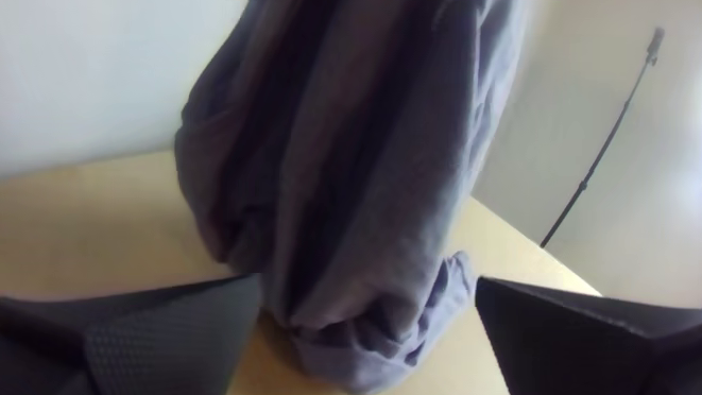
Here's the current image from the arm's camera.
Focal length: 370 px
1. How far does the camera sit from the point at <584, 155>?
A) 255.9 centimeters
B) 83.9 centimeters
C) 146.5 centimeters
C
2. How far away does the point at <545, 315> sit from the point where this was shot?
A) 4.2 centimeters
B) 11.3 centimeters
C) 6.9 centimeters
C
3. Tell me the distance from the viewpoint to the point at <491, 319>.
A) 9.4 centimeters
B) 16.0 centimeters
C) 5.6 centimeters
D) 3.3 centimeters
A
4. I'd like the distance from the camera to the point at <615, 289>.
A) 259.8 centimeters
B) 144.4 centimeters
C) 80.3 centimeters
B
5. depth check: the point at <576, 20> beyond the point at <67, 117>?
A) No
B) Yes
B
